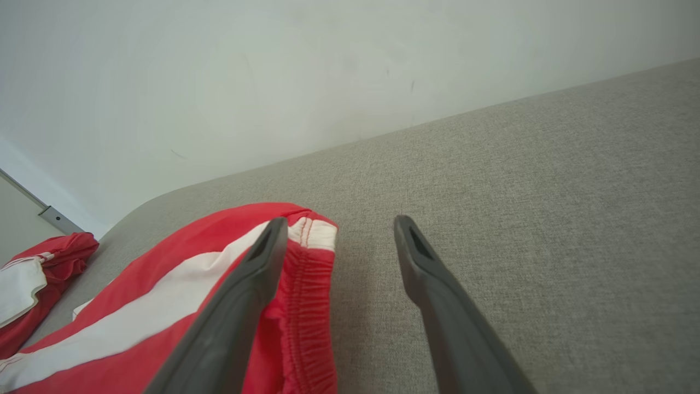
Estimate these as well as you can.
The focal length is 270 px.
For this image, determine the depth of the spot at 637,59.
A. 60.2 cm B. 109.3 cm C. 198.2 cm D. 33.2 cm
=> D
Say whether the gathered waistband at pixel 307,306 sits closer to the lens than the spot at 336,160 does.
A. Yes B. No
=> A
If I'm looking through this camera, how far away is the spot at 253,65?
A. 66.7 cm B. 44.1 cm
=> B
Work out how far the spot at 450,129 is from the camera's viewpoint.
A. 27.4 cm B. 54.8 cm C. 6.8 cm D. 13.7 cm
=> A
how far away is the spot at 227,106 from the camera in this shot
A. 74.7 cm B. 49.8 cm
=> B
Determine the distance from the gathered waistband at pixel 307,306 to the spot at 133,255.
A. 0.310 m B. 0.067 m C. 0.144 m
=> A
